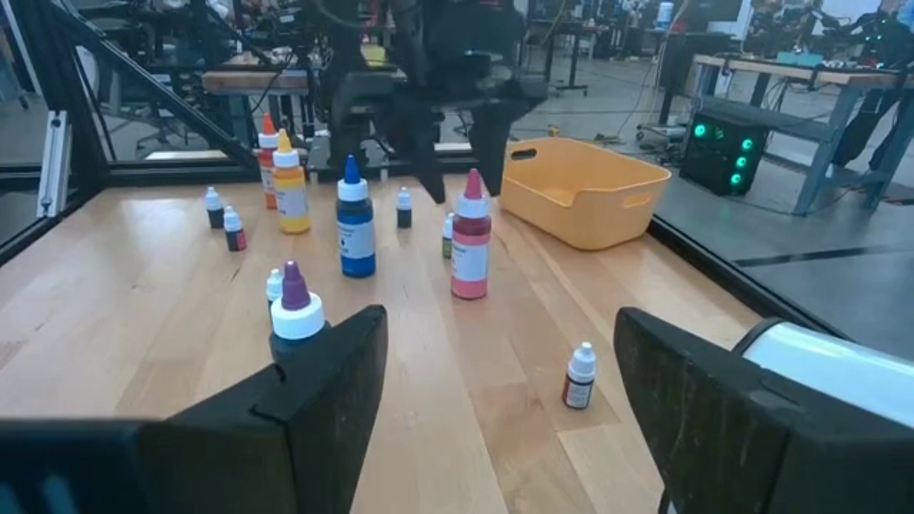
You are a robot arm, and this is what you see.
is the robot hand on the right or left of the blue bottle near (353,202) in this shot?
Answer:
right
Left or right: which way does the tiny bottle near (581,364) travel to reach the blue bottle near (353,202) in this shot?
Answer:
left
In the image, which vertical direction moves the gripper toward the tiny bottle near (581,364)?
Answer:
down
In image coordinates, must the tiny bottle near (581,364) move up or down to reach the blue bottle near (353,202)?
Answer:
up
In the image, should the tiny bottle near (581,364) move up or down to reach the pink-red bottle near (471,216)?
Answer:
up
